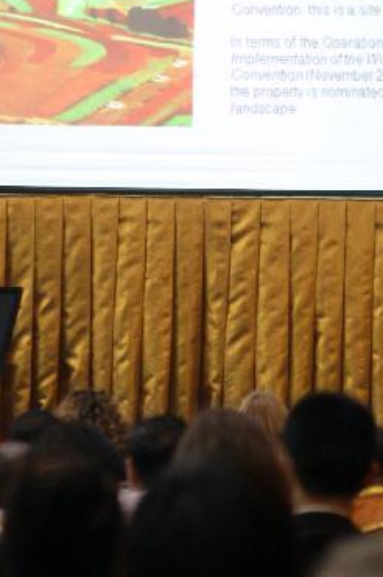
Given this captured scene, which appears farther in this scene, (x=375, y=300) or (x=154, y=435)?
(x=375, y=300)

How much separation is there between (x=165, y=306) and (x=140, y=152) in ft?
2.54

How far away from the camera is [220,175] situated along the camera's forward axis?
17.1 meters

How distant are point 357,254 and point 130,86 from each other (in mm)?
1399

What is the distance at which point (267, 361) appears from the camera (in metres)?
17.1

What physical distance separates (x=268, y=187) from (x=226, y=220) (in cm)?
27

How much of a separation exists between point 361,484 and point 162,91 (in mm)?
10939

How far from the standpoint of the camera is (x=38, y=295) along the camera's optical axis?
17.3 m

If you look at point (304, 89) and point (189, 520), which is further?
point (304, 89)

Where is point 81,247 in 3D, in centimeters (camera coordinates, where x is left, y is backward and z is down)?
(55, -1727, -21)

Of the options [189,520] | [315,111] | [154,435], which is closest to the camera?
[189,520]

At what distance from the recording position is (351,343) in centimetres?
1710

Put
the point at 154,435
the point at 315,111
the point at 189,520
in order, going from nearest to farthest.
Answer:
the point at 189,520 < the point at 154,435 < the point at 315,111

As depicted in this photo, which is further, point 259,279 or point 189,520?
point 259,279

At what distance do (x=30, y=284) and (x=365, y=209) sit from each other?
172 centimetres

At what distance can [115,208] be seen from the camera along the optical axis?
1721cm

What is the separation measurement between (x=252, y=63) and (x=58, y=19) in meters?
1.03

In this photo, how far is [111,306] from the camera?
1732 centimetres

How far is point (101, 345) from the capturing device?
1729 centimetres

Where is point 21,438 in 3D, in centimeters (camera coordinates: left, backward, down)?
(41, -834, 36)

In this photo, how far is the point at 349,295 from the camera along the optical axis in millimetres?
17120

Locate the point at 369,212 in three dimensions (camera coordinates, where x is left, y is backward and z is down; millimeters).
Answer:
(-874, -17025, -370)

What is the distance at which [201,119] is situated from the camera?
1706cm
